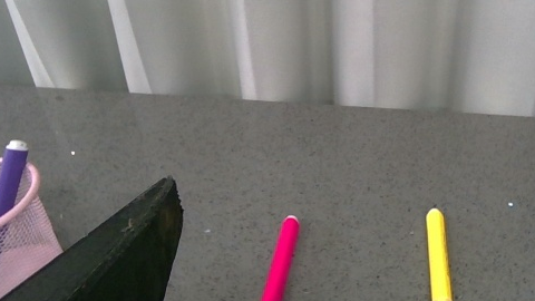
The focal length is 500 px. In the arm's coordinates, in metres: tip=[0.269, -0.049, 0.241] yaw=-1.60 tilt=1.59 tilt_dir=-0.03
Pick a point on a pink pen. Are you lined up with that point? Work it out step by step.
Pink pen: at (276, 270)
Where the gripper would land if lowered vertically: below the picture
Offset right in the picture ≈ -0.072 m
Offset up in the picture ≈ 0.228 m
Picture right, in the arm's axes = (cos(yaw), sin(yaw)) = (cos(-1.60), sin(-1.60)) = (-0.029, -1.000)
Picture up, in the arm's axes = (-sin(yaw), cos(yaw)) = (1.000, -0.029)
Move = offset right · picture right + offset up · picture up = -0.072 · (-0.029, -1.000) + 0.228 · (1.000, -0.029) = (0.230, 0.065) m
Target = tip + move = (0.269, -0.049) + (0.230, 0.065) = (0.499, 0.016) m
Distance to move = √(0.230² + 0.065²) = 0.239 m
Lined up (within 0.02 m)? 0.239 ≥ 0.02, so no
